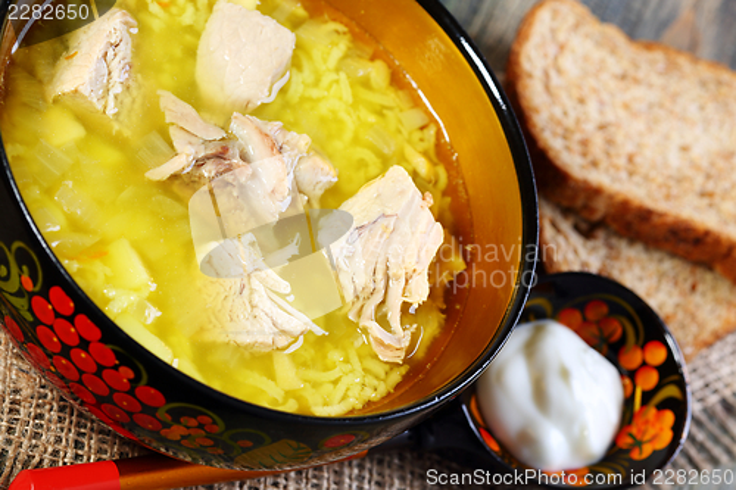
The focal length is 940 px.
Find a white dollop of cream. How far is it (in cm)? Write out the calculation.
Pixel: (551, 398)
Endpoints: (510, 337), (596, 461)
Size in the image = √((596 - 510)² + (461 - 337)²) = 151 px
True size ≈ 4.2 cm
Distance from the camera = focal length × true size / size in the image = 940 × 4.2 / 151 = 26.1 cm
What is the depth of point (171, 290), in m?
0.20
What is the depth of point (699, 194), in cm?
33.2
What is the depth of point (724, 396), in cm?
31.3
